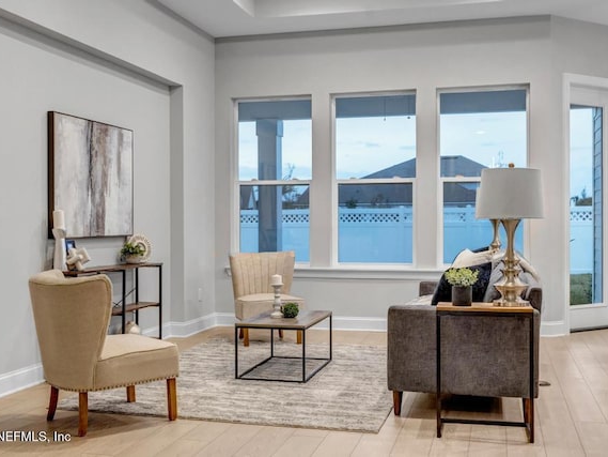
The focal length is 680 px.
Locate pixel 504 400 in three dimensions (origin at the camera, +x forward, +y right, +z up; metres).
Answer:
(4.24, 1.24, -1.06)

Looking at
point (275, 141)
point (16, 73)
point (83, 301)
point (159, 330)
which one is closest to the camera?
point (83, 301)

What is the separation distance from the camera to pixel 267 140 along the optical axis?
734 cm

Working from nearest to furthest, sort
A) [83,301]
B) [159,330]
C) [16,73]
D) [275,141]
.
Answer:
[83,301] < [16,73] < [159,330] < [275,141]

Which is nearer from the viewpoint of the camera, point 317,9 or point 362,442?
point 362,442

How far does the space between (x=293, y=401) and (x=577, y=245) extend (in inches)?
162

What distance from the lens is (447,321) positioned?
3.66 metres

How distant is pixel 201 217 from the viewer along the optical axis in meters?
6.98

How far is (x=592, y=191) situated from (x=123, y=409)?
5.25 metres

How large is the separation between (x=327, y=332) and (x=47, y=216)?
3175 millimetres

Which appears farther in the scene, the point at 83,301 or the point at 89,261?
the point at 89,261

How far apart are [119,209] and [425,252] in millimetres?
3029

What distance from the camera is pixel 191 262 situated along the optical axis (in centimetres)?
676

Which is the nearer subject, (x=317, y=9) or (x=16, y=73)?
(x=16, y=73)

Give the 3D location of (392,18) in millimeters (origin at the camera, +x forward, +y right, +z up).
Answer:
(6652, 863, 2038)

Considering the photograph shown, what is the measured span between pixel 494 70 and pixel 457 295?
3.68 meters

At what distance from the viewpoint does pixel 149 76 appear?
6138mm

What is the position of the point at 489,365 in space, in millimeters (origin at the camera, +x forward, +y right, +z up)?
(3606, 978, -720)

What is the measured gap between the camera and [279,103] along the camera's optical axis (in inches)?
288

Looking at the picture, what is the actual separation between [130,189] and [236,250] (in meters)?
1.77

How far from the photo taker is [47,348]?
353 cm

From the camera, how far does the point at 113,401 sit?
4091mm

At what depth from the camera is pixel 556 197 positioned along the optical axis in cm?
655
